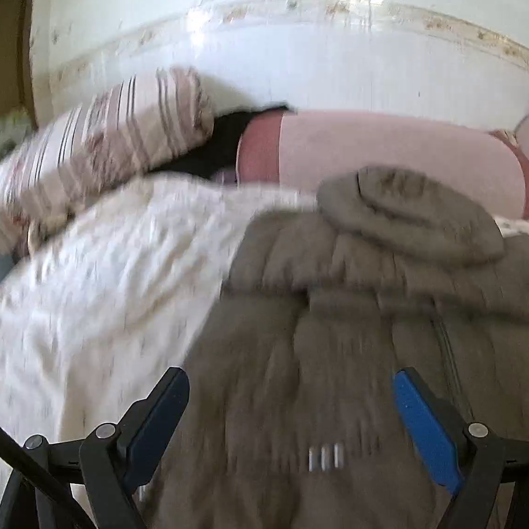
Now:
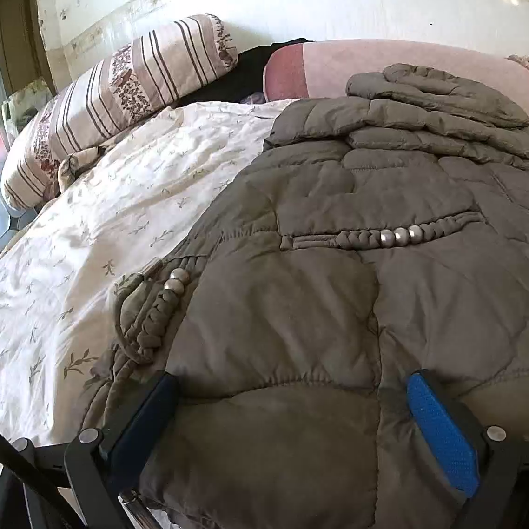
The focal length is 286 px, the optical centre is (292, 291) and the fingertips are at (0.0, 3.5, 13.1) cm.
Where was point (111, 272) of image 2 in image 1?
[86, 424]
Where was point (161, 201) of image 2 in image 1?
[123, 336]
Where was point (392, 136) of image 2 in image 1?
[349, 301]
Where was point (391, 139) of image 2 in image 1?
[347, 303]
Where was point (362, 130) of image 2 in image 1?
[321, 288]
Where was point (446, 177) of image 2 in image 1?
[391, 365]
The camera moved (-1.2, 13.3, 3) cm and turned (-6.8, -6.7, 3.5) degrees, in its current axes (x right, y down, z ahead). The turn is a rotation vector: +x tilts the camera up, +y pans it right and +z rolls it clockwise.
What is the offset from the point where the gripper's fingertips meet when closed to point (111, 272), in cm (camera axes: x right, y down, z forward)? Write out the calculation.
Same point in image 1: (86, 424)
Lens distortion: too large to triangulate
Depth ≈ 20.4 cm
Right of the camera ≈ -15.1 cm
Down from the camera ≈ -1.6 cm
Offset = (right, down, depth) - fingertips = (-15.1, -1.6, 20.4) - (0.0, 3.5, 13.1) = (-15.1, -5.1, 7.3) cm
If I closed now, would that point be between the fingertips? no
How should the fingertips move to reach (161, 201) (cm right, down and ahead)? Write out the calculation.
Same point in image 1: (123, 336)
Lens distortion: too large to triangulate
Depth ≈ 29.5 cm
Right of the camera ≈ -15.3 cm
Down from the camera ≈ -10.5 cm
Offset = (right, down, depth) - fingertips = (-15.3, -10.5, 29.5) - (0.0, 3.5, 13.1) = (-15.3, -14.0, 16.4) cm
If I closed now, would that point be between the fingertips? no
